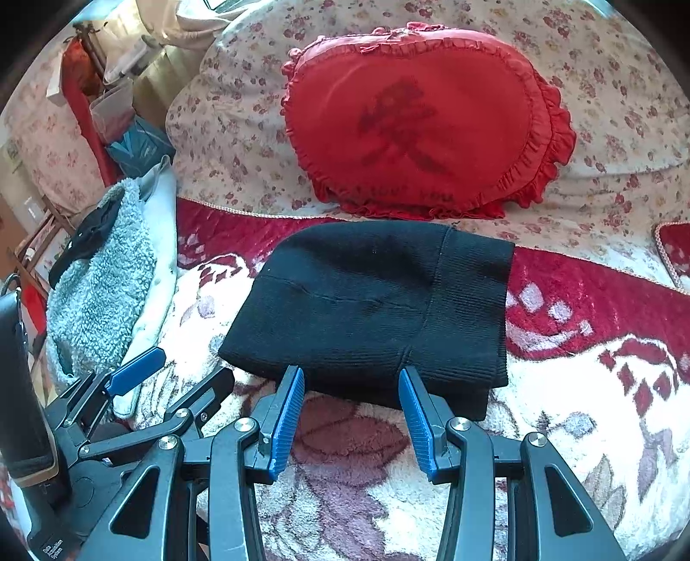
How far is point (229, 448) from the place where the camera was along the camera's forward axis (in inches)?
2.62

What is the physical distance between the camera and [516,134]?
226 mm

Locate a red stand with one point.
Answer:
(86, 108)

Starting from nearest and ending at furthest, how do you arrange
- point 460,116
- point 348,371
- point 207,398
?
point 207,398, point 348,371, point 460,116

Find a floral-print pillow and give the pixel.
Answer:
(242, 130)

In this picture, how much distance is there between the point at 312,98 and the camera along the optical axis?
28.6 cm

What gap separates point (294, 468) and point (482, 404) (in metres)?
0.142

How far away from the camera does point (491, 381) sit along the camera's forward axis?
122 mm

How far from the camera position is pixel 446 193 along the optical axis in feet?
1.028

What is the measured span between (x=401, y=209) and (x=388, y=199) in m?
0.024

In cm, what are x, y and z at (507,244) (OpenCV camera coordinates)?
(11.4, -4.3, 16.0)

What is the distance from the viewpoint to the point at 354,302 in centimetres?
19.1

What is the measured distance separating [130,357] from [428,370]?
39.3 cm

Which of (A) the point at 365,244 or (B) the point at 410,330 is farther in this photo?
(A) the point at 365,244

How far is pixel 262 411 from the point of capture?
0.292 ft

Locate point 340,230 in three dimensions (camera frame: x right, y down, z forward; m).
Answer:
(-0.006, -0.062, 0.214)

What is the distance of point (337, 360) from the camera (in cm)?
16.0

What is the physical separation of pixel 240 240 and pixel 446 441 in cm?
41.7

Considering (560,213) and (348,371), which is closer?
(348,371)

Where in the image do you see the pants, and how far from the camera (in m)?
(371, 307), 0.185 m
